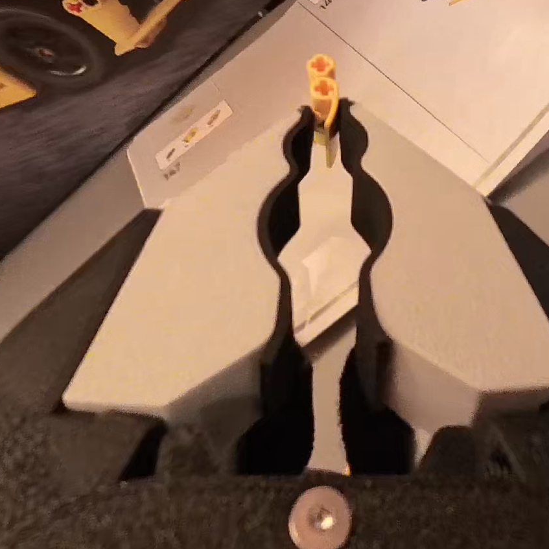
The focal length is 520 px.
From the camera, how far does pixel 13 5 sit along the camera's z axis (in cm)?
26.4

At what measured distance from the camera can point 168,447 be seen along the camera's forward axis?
0.068m

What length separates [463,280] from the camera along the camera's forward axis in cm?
8.0

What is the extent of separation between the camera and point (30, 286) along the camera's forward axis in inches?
13.08

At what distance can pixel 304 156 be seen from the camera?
0.120 m

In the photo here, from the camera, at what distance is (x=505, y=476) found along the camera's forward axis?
0.064 metres
